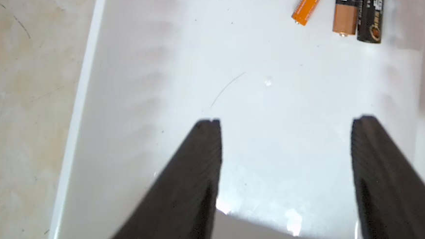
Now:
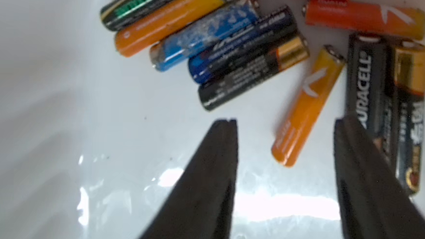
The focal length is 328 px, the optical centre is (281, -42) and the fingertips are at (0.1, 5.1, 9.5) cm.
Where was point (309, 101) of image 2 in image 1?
out of view
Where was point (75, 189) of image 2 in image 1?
[175, 35]
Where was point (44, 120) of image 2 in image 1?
out of view
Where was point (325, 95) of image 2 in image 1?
out of view
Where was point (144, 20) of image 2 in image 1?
out of view
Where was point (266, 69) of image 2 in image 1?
out of view
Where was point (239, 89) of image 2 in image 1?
out of view
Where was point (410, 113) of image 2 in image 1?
out of view
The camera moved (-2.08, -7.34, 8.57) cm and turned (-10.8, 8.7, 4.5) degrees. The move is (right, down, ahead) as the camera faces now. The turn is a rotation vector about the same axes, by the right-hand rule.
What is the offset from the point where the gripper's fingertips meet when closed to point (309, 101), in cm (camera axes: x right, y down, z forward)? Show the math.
Same point in image 1: out of view, so can't triangulate
Depth ≈ 12.3 cm
Right of the camera ≈ 1.0 cm
Down from the camera ≈ 5.0 cm
From the fingertips = (right, down, depth) − fingertips = (1.0, 5.0, 12.3) − (0.1, 5.1, 9.5) = (0.9, -0.1, 2.8) cm
Between the fingers? no
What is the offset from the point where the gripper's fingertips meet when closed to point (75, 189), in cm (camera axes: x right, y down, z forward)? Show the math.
Same point in image 1: (175, 35)
Lens distortion: small
Corrected for the turn = (175, 35) rotated by (10.8, -8.7, -4.5) degrees = (125, -15)
Disparity in y = -15 − 189 = -204 px
Pixels from centre = -15 − (-42) = 27 px
Depth = (focal length × move down − pixels from centre × move ahead) ÷ disparity = (328 × (-7.34) − 27 × 8.57) ÷ (-204) = (-2407.52 − 231.39) ÷ (-204) = -2638.91 ÷ (-204) = 12.9 cm
Right of the camera ≈ -8.1 cm
Down from the camera ≈ 8.5 cm
From the fingertips = (right, down, depth) − fingertips = (-8.1, 8.5, 12.9) − (0.1, 5.1, 9.5) = (-8.2, 3.4, 3.4) cm
Between the fingers? no
